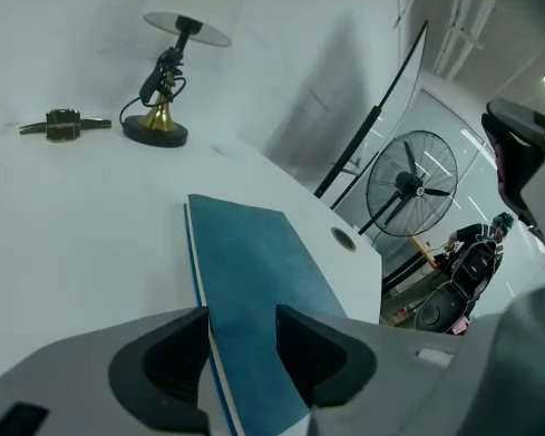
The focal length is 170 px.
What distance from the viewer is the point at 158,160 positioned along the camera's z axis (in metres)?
0.214

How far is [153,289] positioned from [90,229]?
8.0cm

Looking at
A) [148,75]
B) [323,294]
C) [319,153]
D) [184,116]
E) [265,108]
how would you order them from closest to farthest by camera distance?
[323,294], [148,75], [184,116], [265,108], [319,153]

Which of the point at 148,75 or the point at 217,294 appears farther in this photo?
the point at 148,75

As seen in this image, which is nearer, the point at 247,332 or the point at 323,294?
the point at 247,332

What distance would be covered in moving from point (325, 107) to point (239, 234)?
3.408 ft

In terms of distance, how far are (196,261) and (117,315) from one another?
72 millimetres

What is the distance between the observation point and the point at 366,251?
36.5cm

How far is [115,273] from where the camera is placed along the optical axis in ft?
0.286

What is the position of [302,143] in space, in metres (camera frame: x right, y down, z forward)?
(0.192, -0.455, 0.986)

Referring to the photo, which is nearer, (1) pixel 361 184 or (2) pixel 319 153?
(2) pixel 319 153

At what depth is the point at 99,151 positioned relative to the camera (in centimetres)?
15.5

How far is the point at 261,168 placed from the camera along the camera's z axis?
1.325ft

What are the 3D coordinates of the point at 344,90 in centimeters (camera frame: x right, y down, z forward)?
(48.5, -79.9, 90.2)

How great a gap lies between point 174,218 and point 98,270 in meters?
0.089

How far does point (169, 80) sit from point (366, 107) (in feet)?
5.887

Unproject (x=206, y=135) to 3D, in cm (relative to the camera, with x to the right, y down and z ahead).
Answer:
(-17.2, -22.6, 40.4)

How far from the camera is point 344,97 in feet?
3.159

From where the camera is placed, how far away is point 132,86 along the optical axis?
22.5 centimetres

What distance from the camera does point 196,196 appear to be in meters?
0.185

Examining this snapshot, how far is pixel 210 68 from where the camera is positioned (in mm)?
326

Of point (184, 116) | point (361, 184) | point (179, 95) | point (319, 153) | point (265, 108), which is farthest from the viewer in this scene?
point (361, 184)

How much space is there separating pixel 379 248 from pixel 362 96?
1.987 m
